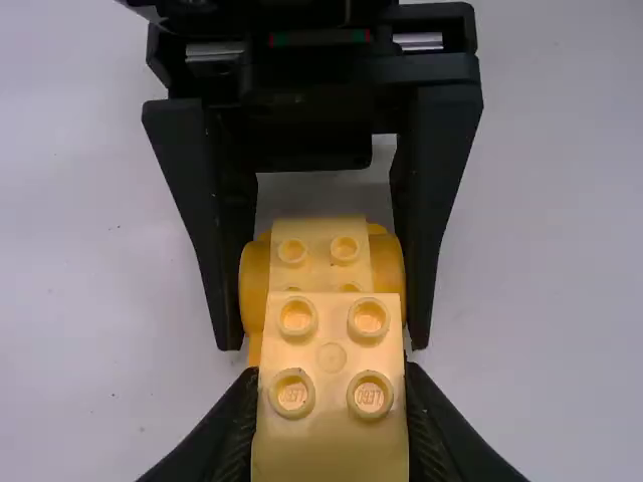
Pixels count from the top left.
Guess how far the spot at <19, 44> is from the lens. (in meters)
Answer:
0.259
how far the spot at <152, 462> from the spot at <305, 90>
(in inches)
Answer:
5.2
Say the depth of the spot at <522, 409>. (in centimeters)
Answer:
13.5
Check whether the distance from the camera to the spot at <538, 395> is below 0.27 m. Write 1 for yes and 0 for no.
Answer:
1
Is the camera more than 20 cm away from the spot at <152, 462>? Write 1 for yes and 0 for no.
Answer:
0
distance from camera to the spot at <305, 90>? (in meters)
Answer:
0.111
